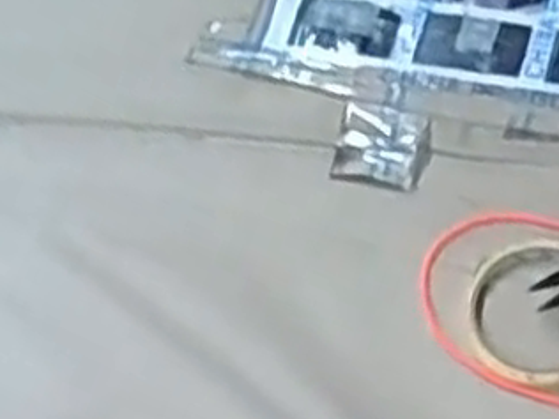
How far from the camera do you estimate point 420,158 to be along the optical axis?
0.743 metres

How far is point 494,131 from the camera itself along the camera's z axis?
74.6cm

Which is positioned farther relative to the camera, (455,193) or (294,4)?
(294,4)

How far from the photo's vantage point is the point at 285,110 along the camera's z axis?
2.571ft

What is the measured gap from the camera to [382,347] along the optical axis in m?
0.682

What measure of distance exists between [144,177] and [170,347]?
0.122 metres

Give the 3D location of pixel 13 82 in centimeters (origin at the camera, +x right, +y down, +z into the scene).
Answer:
(-17.4, -8.4, 81.7)

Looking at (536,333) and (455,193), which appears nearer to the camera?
(536,333)

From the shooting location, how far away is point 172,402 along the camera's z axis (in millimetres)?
681

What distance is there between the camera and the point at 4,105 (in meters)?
0.808

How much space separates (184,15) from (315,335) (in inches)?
10.45

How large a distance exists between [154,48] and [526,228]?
0.285 metres

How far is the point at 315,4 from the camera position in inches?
32.53

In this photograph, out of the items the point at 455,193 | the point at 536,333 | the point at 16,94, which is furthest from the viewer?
the point at 16,94

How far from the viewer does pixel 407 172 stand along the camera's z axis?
29.14 inches

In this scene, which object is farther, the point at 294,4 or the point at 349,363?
the point at 294,4

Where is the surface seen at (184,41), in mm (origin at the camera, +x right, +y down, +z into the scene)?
(-63, -113, 824)

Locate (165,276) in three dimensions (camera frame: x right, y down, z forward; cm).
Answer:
(-6.7, 4.0, 72.5)

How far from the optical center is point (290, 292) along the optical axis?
710 mm

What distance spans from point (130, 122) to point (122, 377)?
0.181 meters

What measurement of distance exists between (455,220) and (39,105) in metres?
0.282

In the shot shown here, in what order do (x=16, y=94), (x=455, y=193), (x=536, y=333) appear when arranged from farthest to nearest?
(x=16, y=94), (x=455, y=193), (x=536, y=333)

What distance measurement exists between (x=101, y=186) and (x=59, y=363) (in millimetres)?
120
